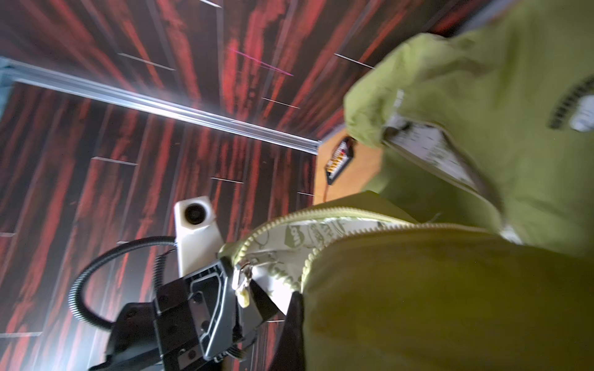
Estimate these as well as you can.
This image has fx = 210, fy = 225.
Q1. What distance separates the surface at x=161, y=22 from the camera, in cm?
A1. About 39.1 cm.

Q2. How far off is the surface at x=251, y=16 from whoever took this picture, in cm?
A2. About 36.2 cm.

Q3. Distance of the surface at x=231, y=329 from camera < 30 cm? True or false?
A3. True.

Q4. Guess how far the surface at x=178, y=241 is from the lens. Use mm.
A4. About 211 mm.

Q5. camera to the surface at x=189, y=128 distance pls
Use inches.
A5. About 29.6 in.

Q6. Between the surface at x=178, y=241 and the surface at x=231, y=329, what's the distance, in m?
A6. About 0.102 m.

